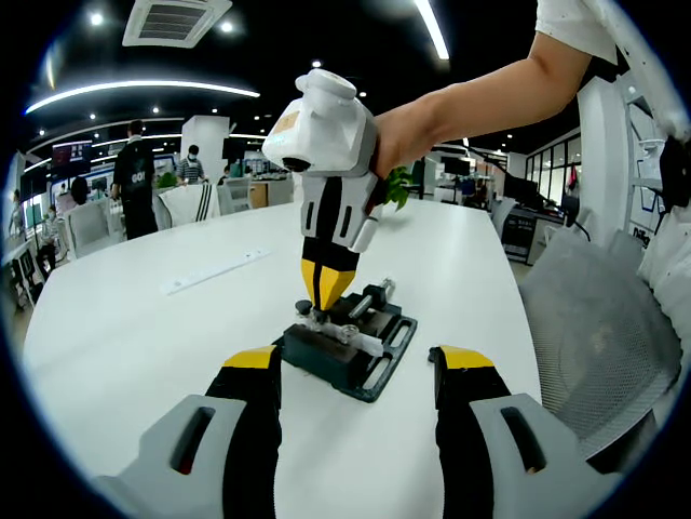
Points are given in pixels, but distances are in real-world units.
Find the distance between the spot at pixel (317,215) and the spot at pixel (448,279). Round it. Answer in a sentence. -> distance from the spot at pixel (317,215) to the spot at pixel (448,279) is roughly 35 centimeters
Tell me the distance from the camera to the spot at pixel (367,92). Round it. Answer in a sentence. -> Looking through the camera, the spot at pixel (367,92) is about 398 centimeters away.
What's farther from the viewpoint: the spot at pixel (206,420) or the spot at pixel (464,132)? Answer in a sentence. -> Of the spot at pixel (206,420) and the spot at pixel (464,132), the one with the larger depth is the spot at pixel (464,132).
Find the distance between the spot at pixel (317,215) and the camera. Round it. Answer in a sentence. -> In camera coordinates, the spot at pixel (317,215) has a depth of 21 centimeters.
Checking: how far is the spot at pixel (448,279) from my camera right now? Round it. Answer in a sentence. -> Seen from the camera, the spot at pixel (448,279) lies at a depth of 45 centimeters.
